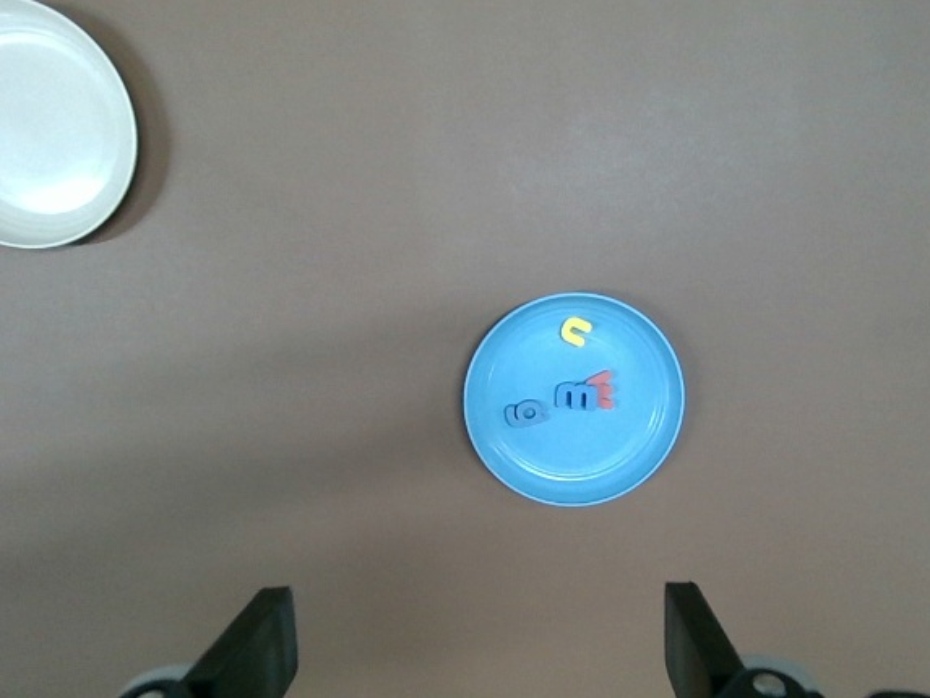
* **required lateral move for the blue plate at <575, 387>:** Right.
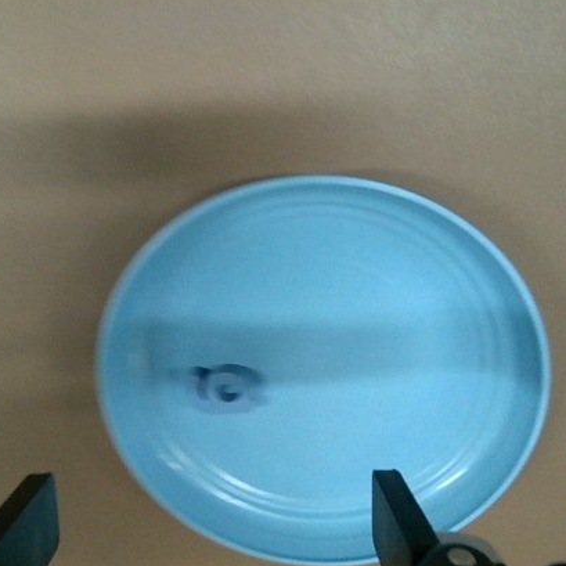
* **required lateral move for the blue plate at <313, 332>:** Right.
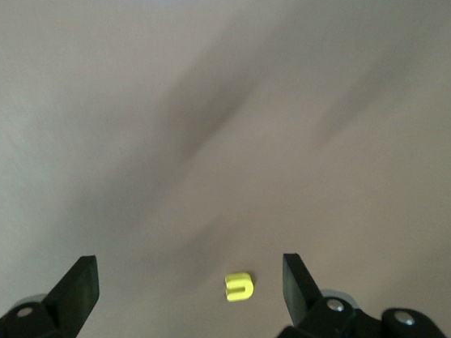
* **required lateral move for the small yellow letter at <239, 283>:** Right.
